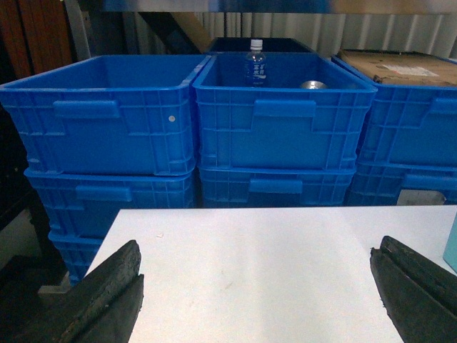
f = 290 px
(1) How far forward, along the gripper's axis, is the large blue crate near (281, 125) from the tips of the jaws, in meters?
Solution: That'd be 0.417 meters.
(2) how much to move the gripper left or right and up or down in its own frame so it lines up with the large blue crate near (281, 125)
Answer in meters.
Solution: It's 0.078 meters to the right and 0.112 meters down in the gripper's frame.
